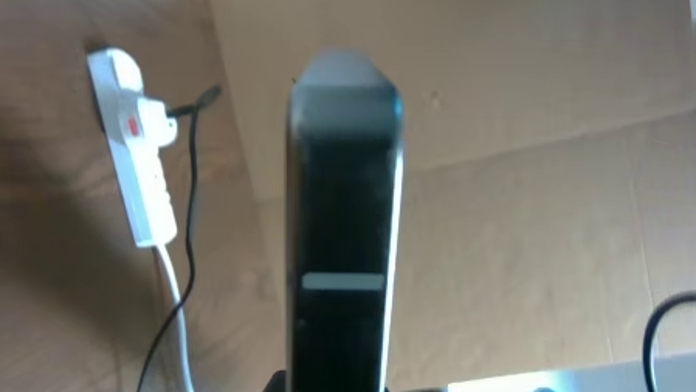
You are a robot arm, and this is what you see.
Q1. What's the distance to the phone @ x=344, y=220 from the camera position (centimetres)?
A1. 5.4 centimetres.

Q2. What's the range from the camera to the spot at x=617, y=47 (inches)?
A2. 33.9 inches.

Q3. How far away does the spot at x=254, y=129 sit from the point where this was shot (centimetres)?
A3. 95.5 centimetres.

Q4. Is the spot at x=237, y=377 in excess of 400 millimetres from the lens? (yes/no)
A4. Yes.

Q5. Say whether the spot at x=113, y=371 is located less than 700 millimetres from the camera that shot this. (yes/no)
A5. Yes.

